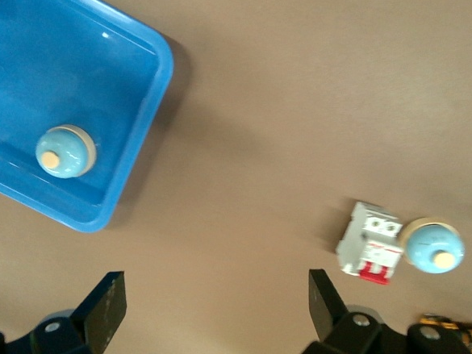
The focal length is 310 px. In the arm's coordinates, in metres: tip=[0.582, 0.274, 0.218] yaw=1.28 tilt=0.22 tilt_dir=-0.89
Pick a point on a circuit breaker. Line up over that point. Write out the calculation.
Circuit breaker: pixel (370, 242)
Where the gripper would land: (249, 158)
Error right in the picture ≈ 0.131 m
Error up in the picture ≈ -0.068 m
Picture right, in the arm's axes = (cos(yaw), sin(yaw)) = (cos(1.28), sin(1.28)) = (0.287, 0.958)
Picture up, in the arm's axes = (-sin(yaw), cos(yaw)) = (-0.958, 0.287)
Move = error right × picture right + error up × picture up = 0.131 × (0.287, 0.958) + (-0.068) × (-0.958, 0.287) = (0.103, 0.106) m
New position = tip + move = (0.582, 0.274) + (0.103, 0.106) = (0.685, 0.380) m
Length of the move = √(0.103² + 0.106²) = 0.148 m
Lined up already (within 0.02 m)? 0.148 ≥ 0.02, so no
